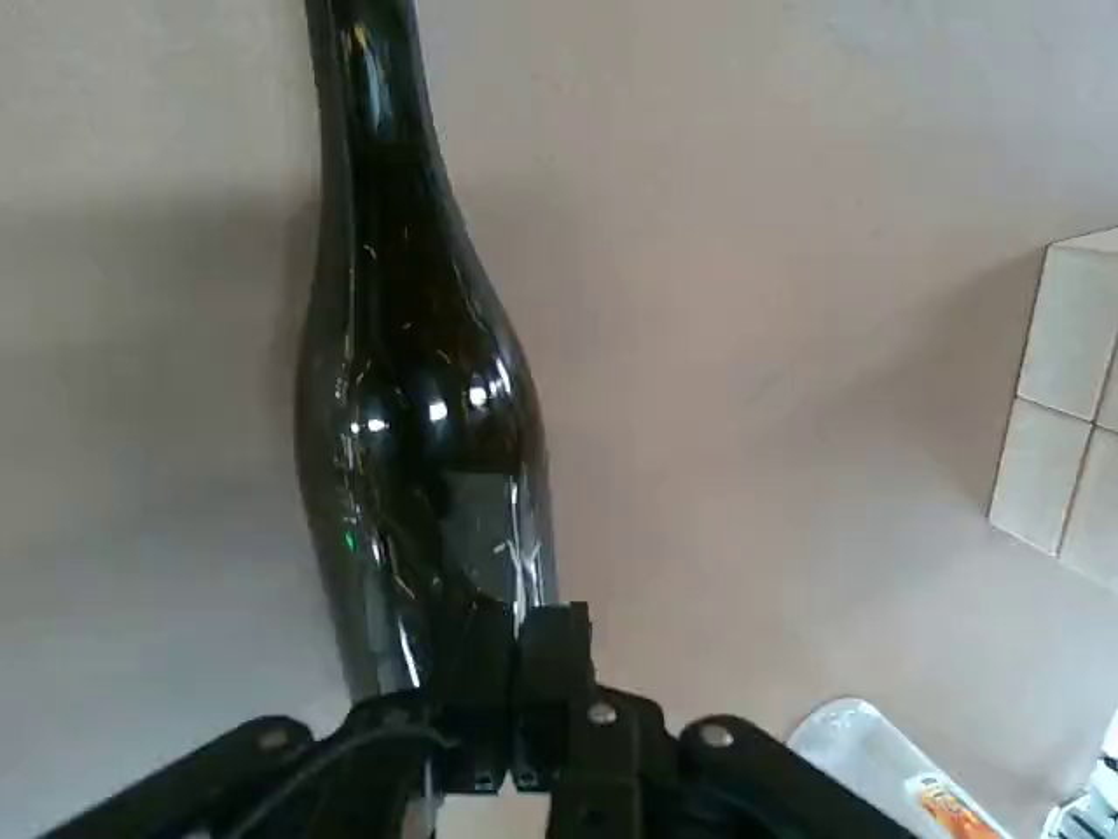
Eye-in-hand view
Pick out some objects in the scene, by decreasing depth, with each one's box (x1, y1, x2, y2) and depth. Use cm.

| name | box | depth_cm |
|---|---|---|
| white plastic object | [788, 697, 1010, 839] | 47.9 |
| white tiled block | [990, 399, 1090, 556] | 42.8 |
| white tiled block | [1018, 245, 1118, 420] | 39.3 |
| dark glass bottle | [297, 0, 557, 699] | 20.8 |

